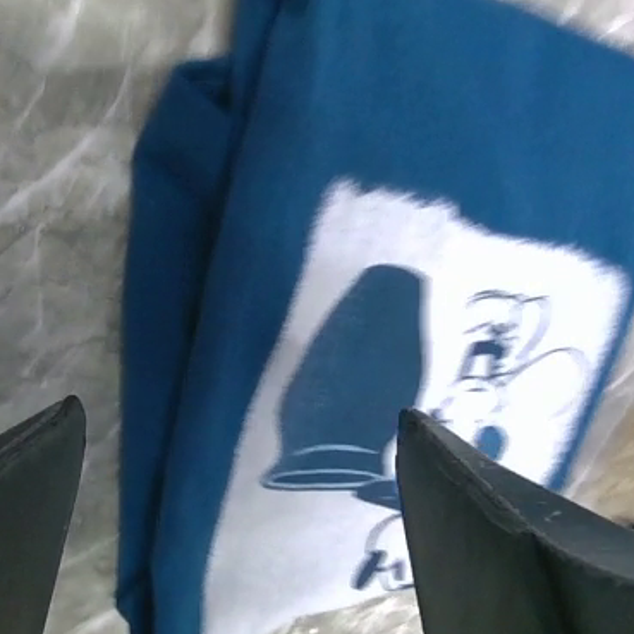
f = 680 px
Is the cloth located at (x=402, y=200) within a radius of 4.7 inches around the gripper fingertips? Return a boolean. True
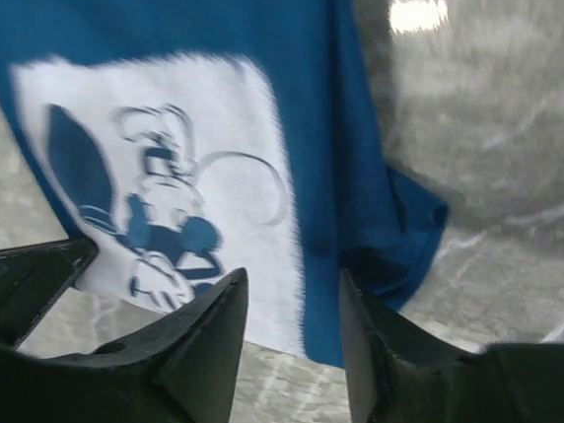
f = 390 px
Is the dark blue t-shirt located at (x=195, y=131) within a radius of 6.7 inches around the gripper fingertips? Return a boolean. True
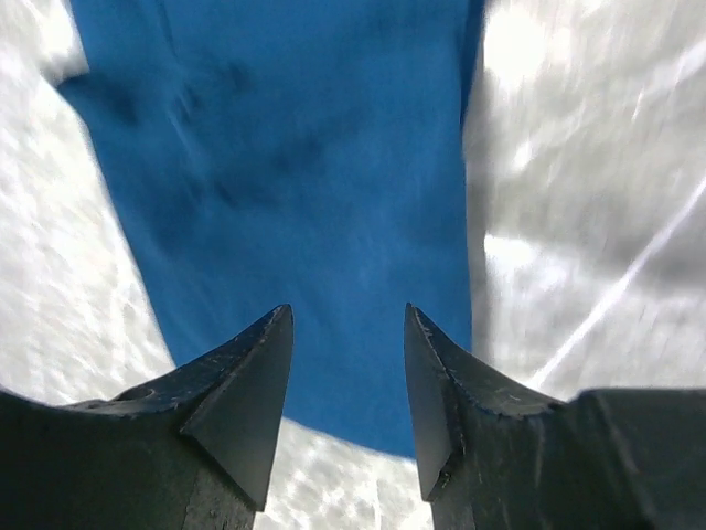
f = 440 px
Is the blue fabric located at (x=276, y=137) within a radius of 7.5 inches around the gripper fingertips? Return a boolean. True
